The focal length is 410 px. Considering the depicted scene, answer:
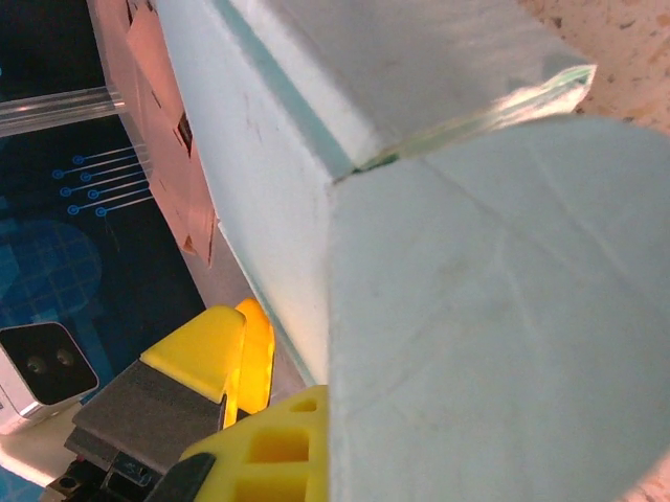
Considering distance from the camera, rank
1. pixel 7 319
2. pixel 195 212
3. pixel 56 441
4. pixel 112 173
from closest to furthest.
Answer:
pixel 56 441 < pixel 195 212 < pixel 7 319 < pixel 112 173

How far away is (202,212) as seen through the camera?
0.41 m

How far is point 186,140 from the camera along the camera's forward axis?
0.34m

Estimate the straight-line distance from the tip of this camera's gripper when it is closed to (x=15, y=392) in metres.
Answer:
0.17

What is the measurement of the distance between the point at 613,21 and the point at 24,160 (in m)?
0.89

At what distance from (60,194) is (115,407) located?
0.72 metres

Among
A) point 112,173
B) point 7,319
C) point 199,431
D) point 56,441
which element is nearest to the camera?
point 199,431

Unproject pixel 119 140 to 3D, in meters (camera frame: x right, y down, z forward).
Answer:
(-0.419, -0.222, 0.786)

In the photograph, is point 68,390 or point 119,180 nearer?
point 68,390

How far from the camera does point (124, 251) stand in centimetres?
72.4

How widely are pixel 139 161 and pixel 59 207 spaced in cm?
16.0

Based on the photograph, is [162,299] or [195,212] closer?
[195,212]

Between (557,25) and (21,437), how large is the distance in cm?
24.8

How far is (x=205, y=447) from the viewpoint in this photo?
0.07 meters

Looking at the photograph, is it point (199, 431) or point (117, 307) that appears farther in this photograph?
point (117, 307)

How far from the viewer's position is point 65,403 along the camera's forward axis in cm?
19.4

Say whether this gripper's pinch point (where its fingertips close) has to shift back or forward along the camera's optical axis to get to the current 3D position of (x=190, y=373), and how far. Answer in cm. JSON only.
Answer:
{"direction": "forward", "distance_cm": 5.5}

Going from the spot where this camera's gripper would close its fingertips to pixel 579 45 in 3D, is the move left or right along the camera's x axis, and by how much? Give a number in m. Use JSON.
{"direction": "right", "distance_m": 0.046}

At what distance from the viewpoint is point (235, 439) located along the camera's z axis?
67 millimetres

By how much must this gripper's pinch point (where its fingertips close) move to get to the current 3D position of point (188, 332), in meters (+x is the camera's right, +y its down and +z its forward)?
(-0.059, -0.005, 0.066)

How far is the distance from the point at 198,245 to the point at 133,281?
0.30 m

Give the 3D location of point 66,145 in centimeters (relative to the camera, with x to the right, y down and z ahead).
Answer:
(-49.7, -20.2, 74.7)

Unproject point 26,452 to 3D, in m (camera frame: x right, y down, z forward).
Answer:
(-0.137, 0.087, 0.179)

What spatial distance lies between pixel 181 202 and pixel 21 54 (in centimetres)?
45.9

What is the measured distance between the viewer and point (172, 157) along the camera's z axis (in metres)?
0.41

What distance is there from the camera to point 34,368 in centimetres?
18.8

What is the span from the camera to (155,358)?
0.488 ft
